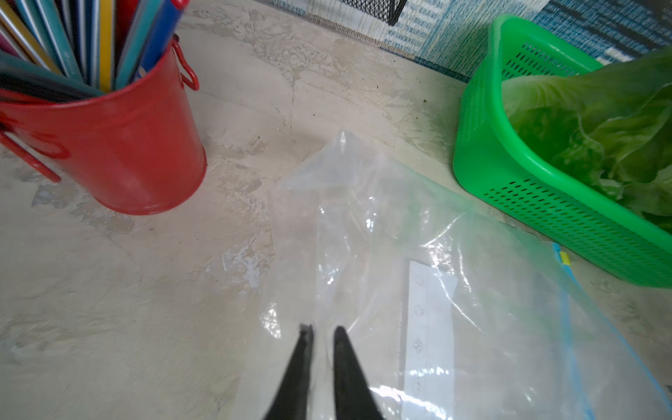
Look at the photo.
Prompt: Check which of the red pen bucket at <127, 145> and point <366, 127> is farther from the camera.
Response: Point <366, 127>

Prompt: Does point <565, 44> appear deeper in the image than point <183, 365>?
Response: Yes

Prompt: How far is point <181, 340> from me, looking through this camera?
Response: 16.6 cm

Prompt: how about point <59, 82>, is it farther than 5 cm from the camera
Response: Yes

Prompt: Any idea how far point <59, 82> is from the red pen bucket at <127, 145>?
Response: 3.3 cm

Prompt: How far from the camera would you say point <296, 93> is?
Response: 28.5 cm

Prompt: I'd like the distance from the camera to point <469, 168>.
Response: 27.4 cm

